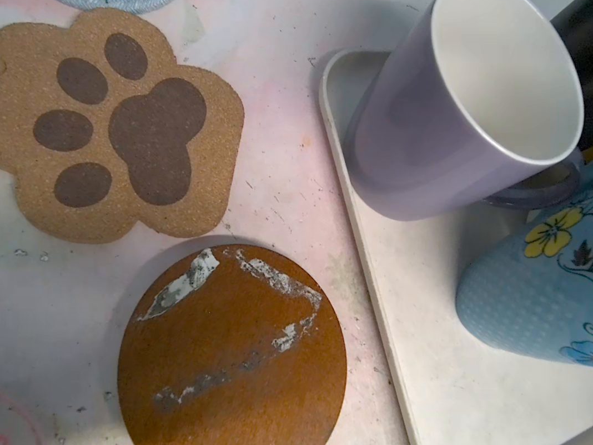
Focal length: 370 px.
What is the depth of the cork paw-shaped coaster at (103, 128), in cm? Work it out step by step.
Physical size ≈ 11.8 cm
Edge pixels: (78, 242), (122, 12)
Apparent size = √((122 − 78)² + (242 − 12)²) = 234 px
Depth = focal length × physical size / apparent size = 370 × 11.8 / 234 = 18.7 cm
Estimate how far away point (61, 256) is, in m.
0.17
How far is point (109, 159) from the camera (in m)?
0.18
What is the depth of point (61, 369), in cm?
16.0
